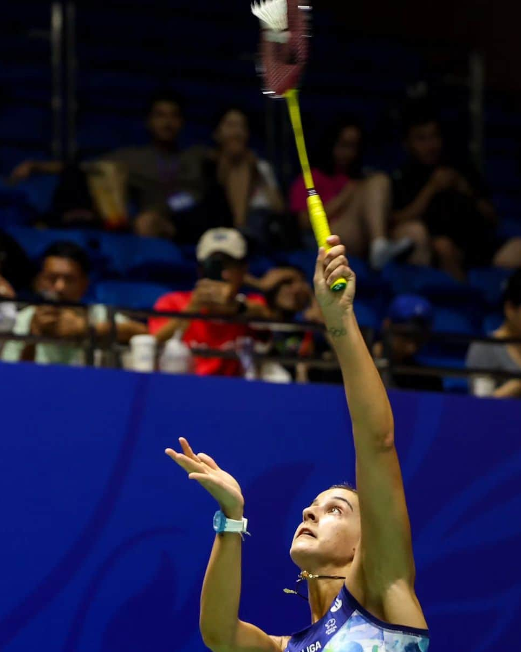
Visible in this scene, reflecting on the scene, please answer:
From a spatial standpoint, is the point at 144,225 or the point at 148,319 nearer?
the point at 148,319

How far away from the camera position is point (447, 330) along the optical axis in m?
11.3

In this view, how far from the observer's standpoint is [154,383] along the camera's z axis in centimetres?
832

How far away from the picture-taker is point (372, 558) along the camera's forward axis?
16.5 ft

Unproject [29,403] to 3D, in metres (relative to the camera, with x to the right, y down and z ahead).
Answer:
(-0.74, 0.25, 7.96)

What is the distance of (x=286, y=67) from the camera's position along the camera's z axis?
5591 millimetres

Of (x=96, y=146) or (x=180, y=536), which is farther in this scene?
(x=96, y=146)

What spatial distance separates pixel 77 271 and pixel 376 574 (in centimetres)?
427

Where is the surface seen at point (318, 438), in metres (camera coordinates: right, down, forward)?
(0.21, 0.40, 8.72)

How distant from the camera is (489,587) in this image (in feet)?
29.5

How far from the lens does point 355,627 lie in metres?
5.16

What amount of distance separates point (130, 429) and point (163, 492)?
25 centimetres

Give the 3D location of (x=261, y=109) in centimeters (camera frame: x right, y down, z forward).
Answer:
(0, -127, 1458)

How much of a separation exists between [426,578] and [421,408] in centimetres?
63

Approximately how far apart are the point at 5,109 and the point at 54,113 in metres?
0.28

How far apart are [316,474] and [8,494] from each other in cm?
128

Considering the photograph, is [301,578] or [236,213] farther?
[236,213]

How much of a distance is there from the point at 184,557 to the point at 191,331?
0.93 meters

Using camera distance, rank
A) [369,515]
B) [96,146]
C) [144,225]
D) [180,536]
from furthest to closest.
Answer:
[96,146]
[144,225]
[180,536]
[369,515]

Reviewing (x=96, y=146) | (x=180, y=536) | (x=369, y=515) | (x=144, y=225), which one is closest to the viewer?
(x=369, y=515)

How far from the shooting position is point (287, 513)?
28.0ft

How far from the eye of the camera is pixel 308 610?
8492 mm

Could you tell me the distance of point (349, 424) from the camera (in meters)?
8.83
